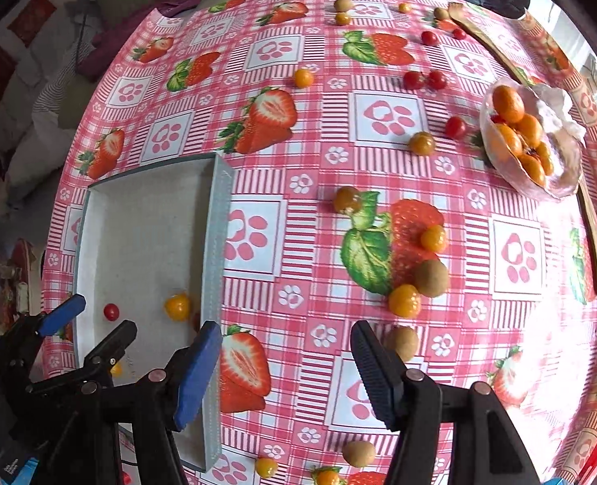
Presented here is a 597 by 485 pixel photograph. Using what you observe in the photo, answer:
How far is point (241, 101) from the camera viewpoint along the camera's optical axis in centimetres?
24.5

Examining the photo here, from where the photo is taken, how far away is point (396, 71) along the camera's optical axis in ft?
0.71

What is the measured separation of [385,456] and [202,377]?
0.19 meters

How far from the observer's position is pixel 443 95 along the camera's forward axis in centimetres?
20.0

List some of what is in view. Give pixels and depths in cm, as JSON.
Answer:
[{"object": "brown longan", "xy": [402, 343], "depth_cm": 15.2}, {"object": "tablecloth", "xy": [393, 119], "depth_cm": 20.6}]

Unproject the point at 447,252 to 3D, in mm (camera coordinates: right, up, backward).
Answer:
(120, -6, -176)

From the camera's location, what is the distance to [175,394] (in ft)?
0.20

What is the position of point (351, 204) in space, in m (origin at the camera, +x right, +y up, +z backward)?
(0.039, 0.028, -0.182)

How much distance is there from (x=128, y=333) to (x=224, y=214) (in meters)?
0.13

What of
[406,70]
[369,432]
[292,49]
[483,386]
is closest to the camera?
[483,386]

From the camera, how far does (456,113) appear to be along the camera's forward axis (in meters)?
0.19

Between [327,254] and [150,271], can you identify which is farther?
[150,271]

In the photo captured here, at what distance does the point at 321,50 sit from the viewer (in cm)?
24.0

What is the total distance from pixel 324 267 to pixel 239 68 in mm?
270

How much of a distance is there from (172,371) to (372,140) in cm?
22.2

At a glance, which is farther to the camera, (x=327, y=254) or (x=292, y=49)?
(x=292, y=49)

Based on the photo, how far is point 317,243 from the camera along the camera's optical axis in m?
0.20

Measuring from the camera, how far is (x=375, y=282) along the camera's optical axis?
18.4cm
